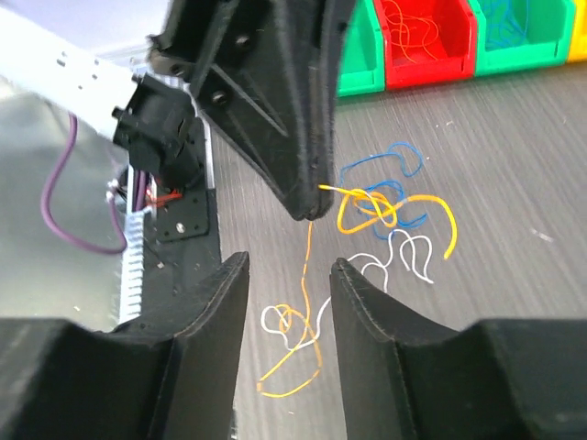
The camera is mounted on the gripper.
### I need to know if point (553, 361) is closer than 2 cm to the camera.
nope

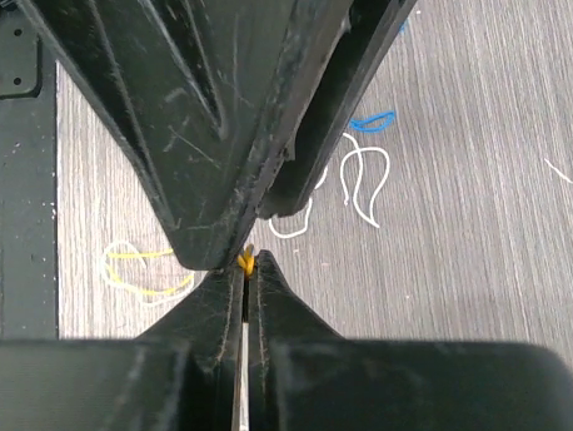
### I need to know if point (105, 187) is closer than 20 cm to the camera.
nope

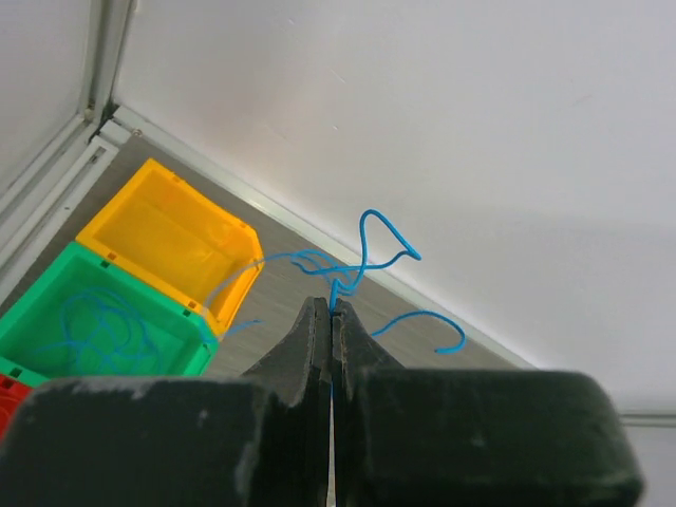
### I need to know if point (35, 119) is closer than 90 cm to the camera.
yep

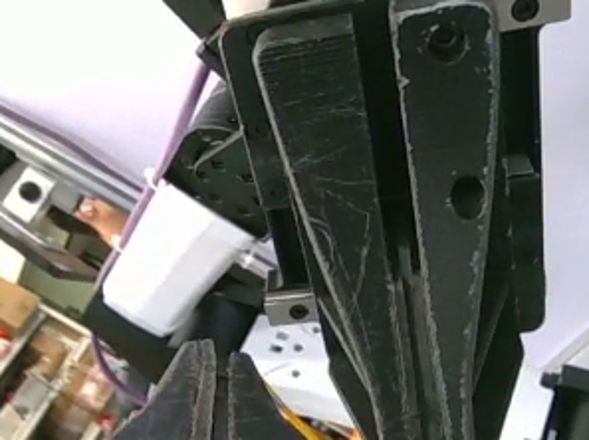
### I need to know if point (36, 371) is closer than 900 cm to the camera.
yep

